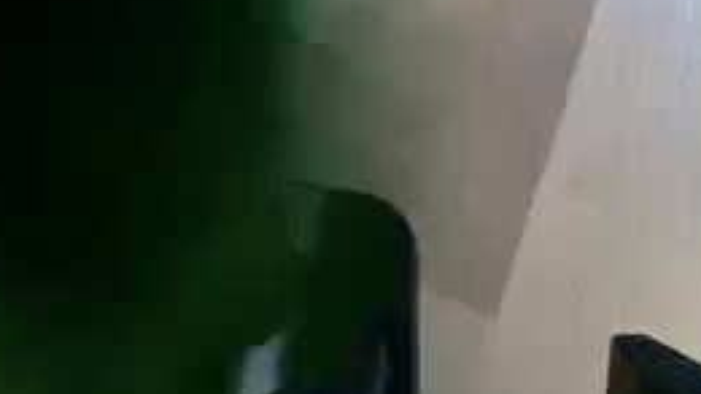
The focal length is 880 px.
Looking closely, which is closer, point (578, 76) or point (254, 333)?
point (254, 333)

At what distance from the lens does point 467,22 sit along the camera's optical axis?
146mm

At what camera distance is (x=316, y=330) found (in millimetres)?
117

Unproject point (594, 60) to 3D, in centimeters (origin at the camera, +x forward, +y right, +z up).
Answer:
(14.7, 4.2, 2.3)

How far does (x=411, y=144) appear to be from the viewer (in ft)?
0.437

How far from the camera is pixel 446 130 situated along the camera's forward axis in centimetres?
13.5

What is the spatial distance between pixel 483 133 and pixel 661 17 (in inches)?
1.84

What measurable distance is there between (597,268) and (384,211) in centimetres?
3.3

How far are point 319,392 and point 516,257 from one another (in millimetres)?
48

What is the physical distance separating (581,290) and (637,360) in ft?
0.093

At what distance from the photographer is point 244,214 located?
12.5cm

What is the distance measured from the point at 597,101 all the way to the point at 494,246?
0.035 meters

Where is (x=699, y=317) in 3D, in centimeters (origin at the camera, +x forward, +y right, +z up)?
(12.6, 5.2, -1.8)

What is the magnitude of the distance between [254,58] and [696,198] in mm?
74

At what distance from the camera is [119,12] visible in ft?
0.447

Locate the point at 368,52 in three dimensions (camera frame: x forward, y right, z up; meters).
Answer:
(0.140, 0.003, 0.023)

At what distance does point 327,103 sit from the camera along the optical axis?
0.135 m

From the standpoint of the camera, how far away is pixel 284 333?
0.115 metres

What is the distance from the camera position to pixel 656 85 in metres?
0.148
